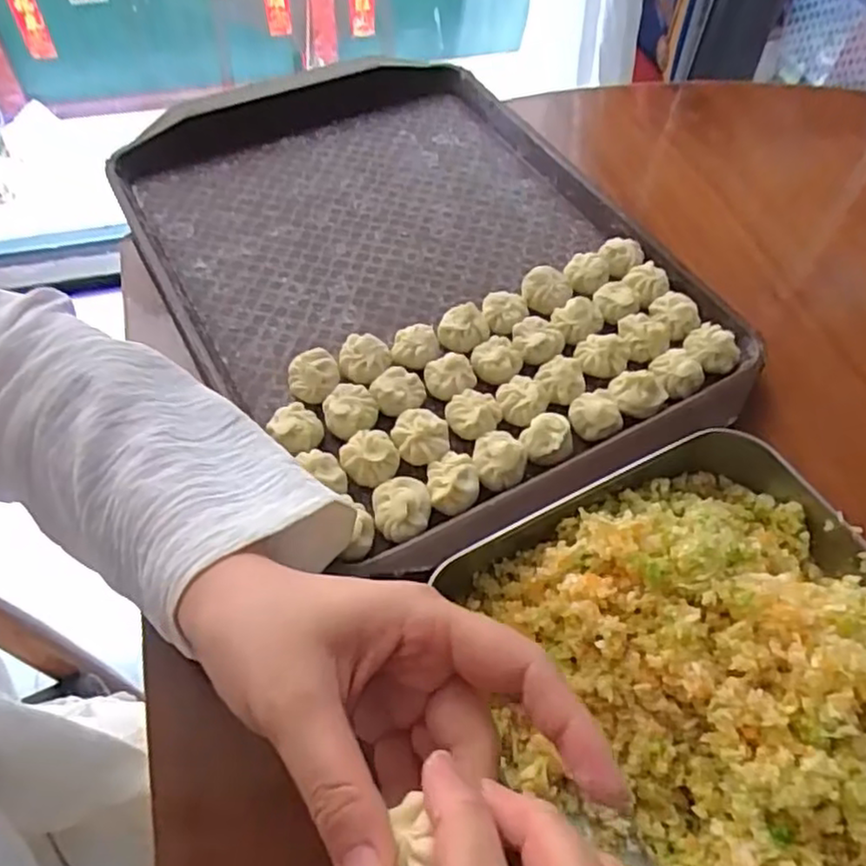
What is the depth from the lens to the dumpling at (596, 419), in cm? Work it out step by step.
Edges: (572, 428), (617, 406)
Actual size parallel to the image plane: about 2.8 cm
Size in the image = sqrt((617 - 572)^2 + (428 - 406)^2) = 50 px
Focal length: about 690 px
Depth = focal length * actual size / size in the image = 690 * 2.8 / 50 = 38.6 cm
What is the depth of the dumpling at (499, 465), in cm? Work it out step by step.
Edges: (498, 430), (498, 492)
Actual size parallel to the image plane: about 3.3 cm
Size in the image = 492 - 430 = 62 px
Depth = focal length * actual size / size in the image = 690 * 3.3 / 62 = 36.7 cm
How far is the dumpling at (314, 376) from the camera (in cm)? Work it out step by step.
Edges: (314, 348), (314, 405)
Actual size parallel to the image plane: about 3.2 cm
Size in the image = 405 - 348 = 57 px
Depth = focal length * actual size / size in the image = 690 * 3.2 / 57 = 38.7 cm
